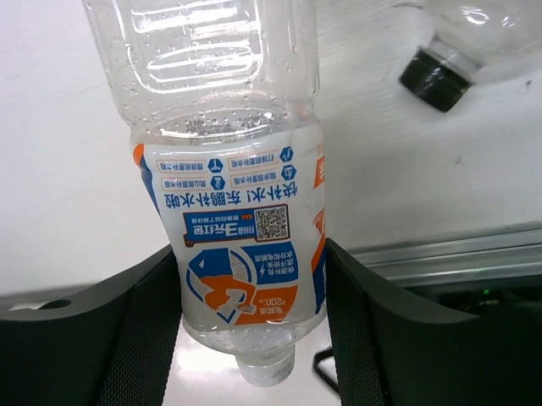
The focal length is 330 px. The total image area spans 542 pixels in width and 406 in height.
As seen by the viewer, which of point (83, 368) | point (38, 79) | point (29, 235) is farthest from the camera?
point (29, 235)

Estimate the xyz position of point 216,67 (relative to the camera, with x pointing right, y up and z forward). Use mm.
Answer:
(-18, 45, 106)

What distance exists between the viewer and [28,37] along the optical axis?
23.4 centimetres

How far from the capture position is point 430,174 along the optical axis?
204 millimetres

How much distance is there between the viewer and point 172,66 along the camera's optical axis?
0.354 feet

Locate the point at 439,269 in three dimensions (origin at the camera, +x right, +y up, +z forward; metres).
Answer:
(0.118, -0.043, 0.231)

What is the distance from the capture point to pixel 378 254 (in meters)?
0.237

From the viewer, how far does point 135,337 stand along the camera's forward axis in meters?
0.091

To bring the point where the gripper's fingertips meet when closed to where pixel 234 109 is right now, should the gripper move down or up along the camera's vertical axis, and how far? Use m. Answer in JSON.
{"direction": "up", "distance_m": 0.047}

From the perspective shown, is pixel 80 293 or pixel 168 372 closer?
pixel 80 293

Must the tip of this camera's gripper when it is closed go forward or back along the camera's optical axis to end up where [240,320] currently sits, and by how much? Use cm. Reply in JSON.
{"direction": "back", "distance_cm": 3.1}

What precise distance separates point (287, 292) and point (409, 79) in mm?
121

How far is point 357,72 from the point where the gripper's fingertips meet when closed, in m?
0.117

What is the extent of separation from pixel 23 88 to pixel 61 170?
6.8 centimetres

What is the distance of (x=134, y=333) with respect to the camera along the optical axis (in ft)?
0.298

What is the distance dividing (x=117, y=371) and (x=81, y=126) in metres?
0.231

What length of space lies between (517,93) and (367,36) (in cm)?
8.4

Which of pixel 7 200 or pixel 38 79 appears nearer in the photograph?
pixel 38 79

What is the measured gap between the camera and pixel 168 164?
100 millimetres

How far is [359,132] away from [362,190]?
0.039 metres

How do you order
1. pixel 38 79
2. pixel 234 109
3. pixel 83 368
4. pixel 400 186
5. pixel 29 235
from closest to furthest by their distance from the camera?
1. pixel 83 368
2. pixel 234 109
3. pixel 400 186
4. pixel 38 79
5. pixel 29 235

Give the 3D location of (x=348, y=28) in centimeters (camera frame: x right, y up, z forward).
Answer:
(4.2, 9.9, 18.1)

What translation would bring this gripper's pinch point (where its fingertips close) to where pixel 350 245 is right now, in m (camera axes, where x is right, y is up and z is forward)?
(0.063, -0.011, 0.091)

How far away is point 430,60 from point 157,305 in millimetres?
160

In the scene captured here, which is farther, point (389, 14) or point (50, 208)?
point (50, 208)

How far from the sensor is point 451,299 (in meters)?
0.230

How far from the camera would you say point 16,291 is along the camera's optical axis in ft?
1.238
